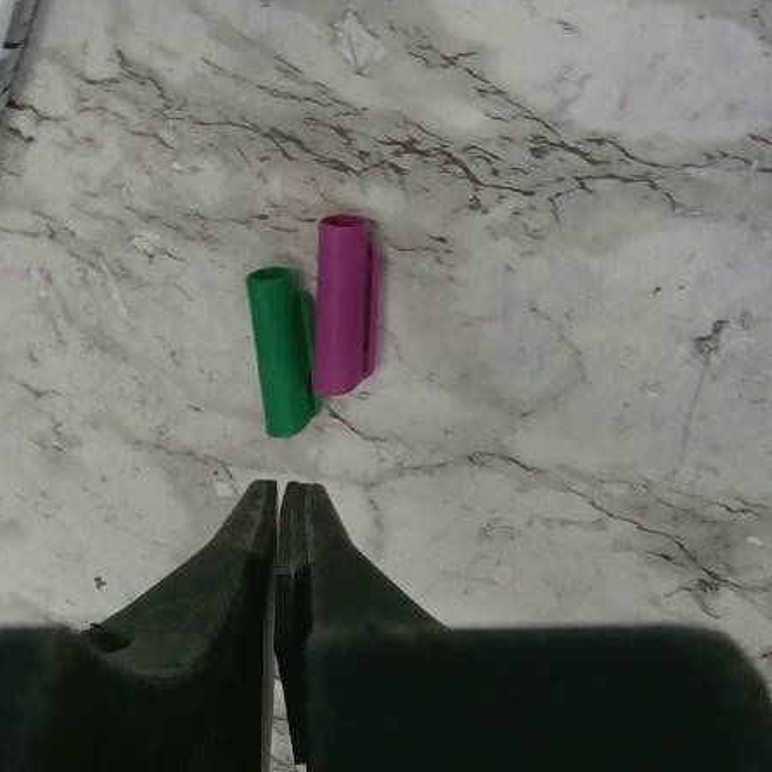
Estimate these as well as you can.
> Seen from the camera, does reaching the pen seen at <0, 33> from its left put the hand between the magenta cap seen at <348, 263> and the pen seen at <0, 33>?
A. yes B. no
B
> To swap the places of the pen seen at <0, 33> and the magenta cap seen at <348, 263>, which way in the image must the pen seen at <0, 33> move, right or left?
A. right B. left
A
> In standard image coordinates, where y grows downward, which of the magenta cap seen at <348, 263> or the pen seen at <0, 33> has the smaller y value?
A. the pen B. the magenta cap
A
